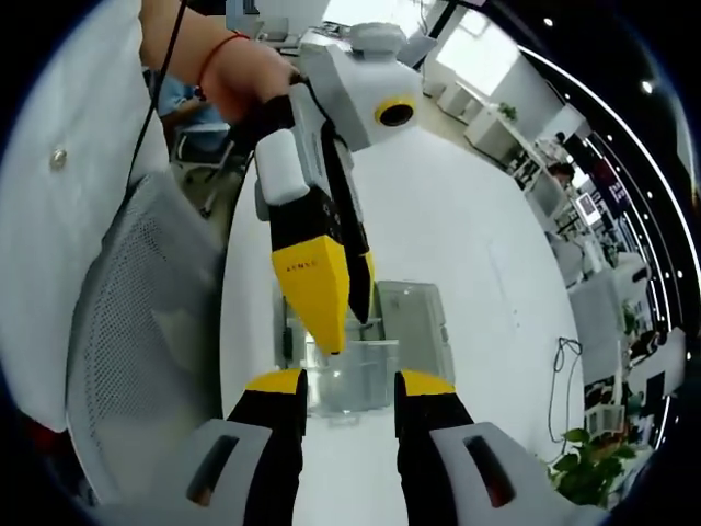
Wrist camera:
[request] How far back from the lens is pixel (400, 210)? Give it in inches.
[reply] Pixel (400, 210) sits about 17.9 in away.
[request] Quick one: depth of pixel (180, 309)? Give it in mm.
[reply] 205 mm from the camera.
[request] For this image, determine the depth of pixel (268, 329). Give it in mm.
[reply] It's roughly 272 mm from the lens.
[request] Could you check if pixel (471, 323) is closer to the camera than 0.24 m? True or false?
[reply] false
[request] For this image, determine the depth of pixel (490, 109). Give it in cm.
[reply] Around 255.8 cm.
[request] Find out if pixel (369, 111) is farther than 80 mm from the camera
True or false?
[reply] true
